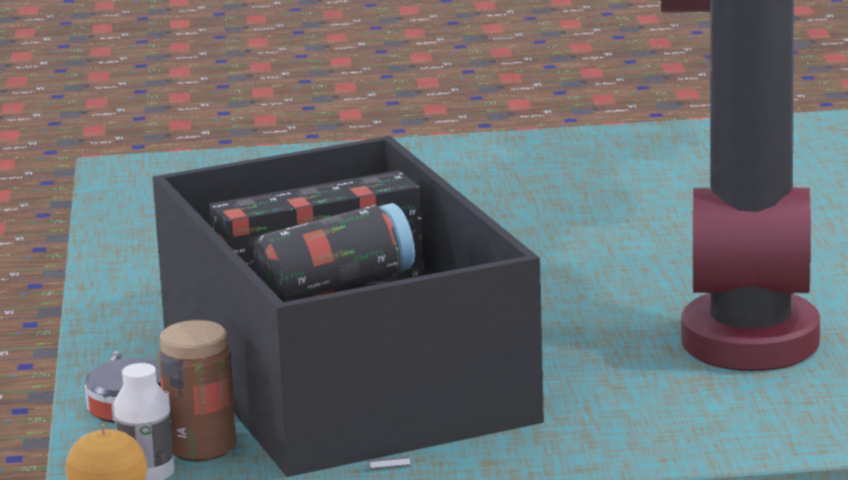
- the bottle near (146, 418) depth estimate: 2.58 m.
- depth reading for the spot at (218, 103): 5.60 m.
- the jar near (335, 252) depth (from camera): 2.68 m.
- more remote of the spot at (389, 299) and the spot at (36, 303): The spot at (36, 303).
- nearest to cam (the spot at (112, 401)|the spot at (361, 62)): The spot at (112, 401).
- distance from camera to the spot at (261, 183): 2.91 m.
- measured depth of the spot at (393, 109): 5.53 m.
